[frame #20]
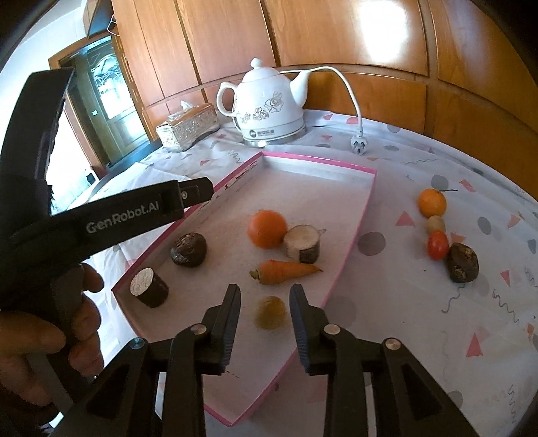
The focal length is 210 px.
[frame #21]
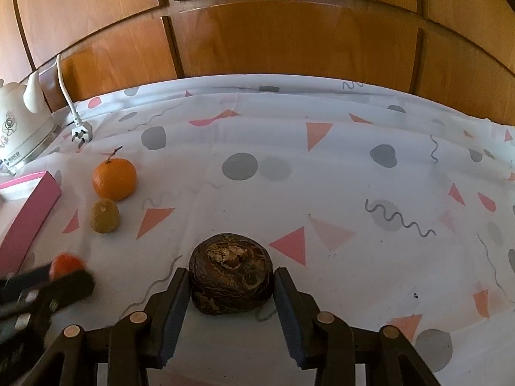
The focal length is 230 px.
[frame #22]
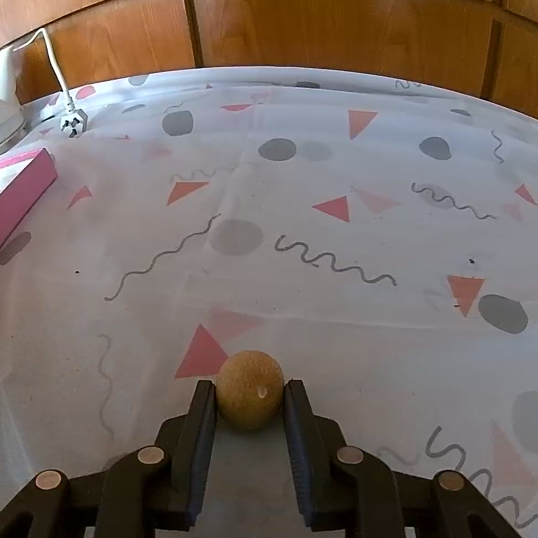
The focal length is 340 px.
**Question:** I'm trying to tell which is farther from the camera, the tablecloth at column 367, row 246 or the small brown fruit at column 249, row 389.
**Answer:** The tablecloth.

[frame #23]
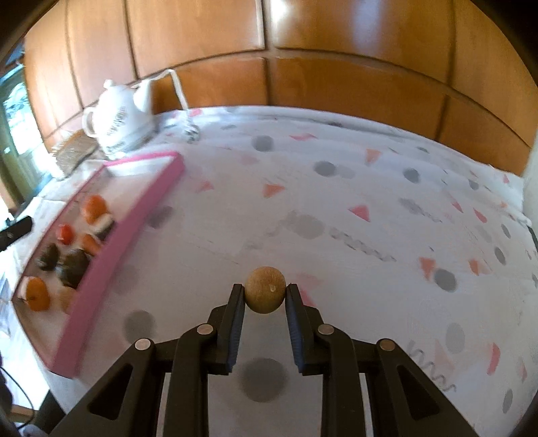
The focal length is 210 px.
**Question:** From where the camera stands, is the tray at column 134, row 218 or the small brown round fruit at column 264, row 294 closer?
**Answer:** The small brown round fruit.

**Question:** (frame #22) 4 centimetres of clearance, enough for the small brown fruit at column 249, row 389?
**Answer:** Yes.

